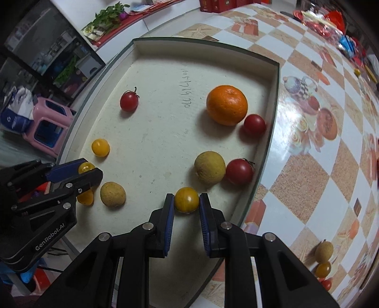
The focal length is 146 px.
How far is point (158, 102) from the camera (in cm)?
15.5
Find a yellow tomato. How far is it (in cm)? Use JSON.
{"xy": [187, 199], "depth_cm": 11.2}
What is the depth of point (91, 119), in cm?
16.4
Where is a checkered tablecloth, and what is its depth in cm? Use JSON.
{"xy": [308, 166], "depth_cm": 11.7}
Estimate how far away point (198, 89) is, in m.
0.151
